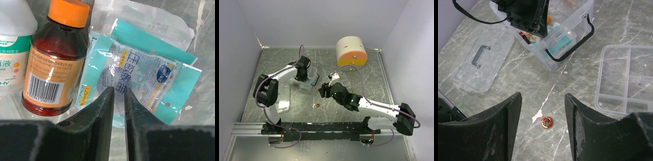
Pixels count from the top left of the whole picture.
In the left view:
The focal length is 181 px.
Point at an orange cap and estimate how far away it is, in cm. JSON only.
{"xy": [69, 11], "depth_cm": 12.9}
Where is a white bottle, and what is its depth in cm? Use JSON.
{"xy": [5, 26], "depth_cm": 12.5}
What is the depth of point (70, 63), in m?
0.141
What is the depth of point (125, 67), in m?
0.144
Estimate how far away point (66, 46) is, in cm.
13.8
